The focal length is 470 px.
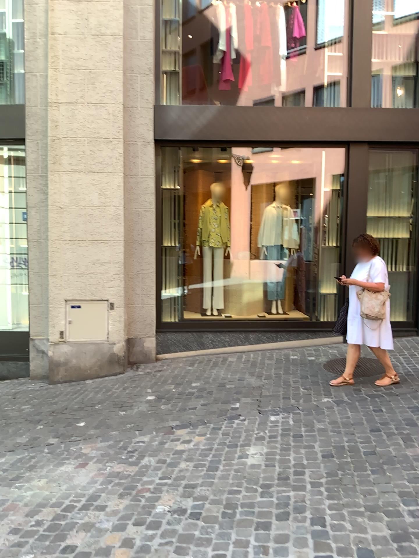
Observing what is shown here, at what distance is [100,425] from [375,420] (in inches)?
97.9

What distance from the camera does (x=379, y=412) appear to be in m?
4.13

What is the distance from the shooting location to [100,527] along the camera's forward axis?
105 inches

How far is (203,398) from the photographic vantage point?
16.0 ft

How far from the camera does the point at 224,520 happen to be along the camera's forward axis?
259cm

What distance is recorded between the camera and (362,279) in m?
4.68

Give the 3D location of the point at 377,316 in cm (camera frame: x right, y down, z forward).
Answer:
(170, 39, 475)

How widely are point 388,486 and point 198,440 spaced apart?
1525 millimetres

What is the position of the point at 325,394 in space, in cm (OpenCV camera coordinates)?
(116, 119, 473)

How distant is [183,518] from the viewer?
2660 mm

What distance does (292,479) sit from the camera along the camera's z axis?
300 centimetres

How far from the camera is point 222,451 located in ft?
11.6

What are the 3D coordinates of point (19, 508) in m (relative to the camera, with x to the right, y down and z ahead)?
(-1.22, 1.47, 2.97)

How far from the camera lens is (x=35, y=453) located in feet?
12.8
